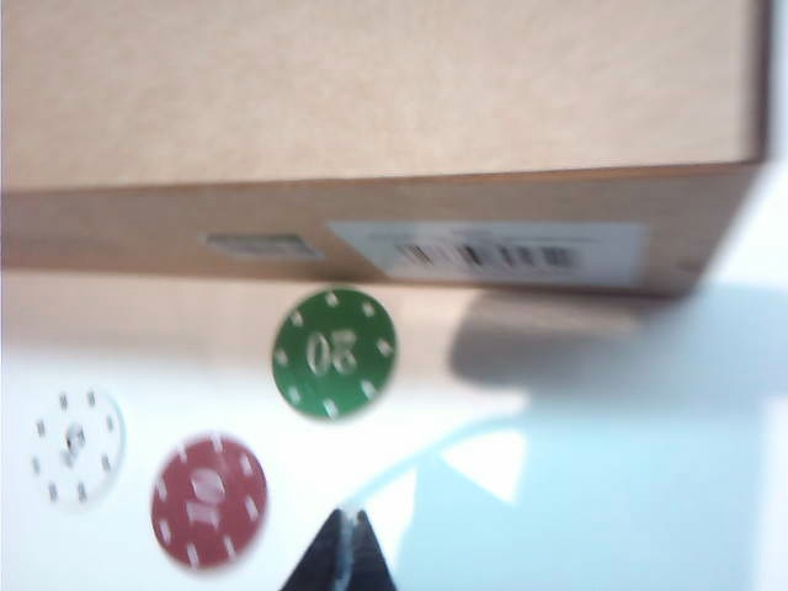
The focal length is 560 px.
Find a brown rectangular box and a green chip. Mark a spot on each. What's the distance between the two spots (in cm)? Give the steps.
Brown rectangular box: at (368, 111), depth ≈ 9.4 cm
Green chip: at (333, 352), depth ≈ 16.0 cm
Difference in the image plane ≈ 5.0 cm
Depth difference = 16.0 - 9.4 = 6.6 cm
Total distance = √(difference in the image plane² + depth difference²) = √(5.0² + 6.6²) = 8.3 cm
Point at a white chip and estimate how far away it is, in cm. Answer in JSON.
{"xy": [76, 446], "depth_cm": 18.3}
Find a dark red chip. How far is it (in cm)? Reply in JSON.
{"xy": [209, 501], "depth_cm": 16.2}
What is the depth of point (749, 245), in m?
0.131
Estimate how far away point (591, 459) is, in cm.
13.3
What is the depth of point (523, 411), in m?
0.140
